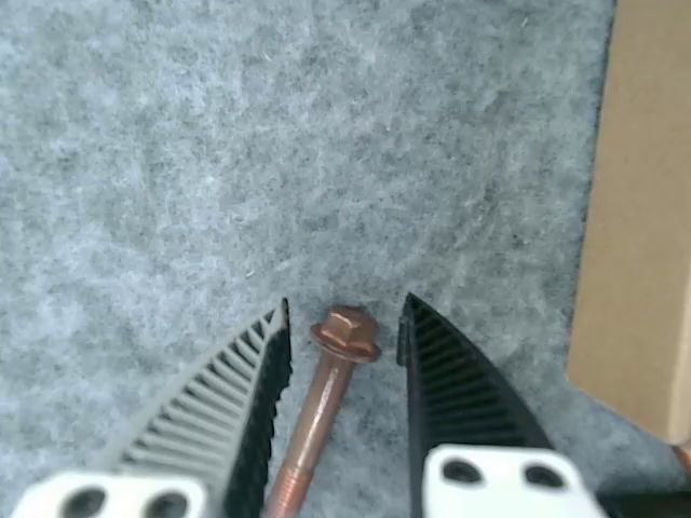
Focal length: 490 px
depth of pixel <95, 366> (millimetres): 129
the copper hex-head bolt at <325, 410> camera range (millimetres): 125
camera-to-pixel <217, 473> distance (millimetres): 77
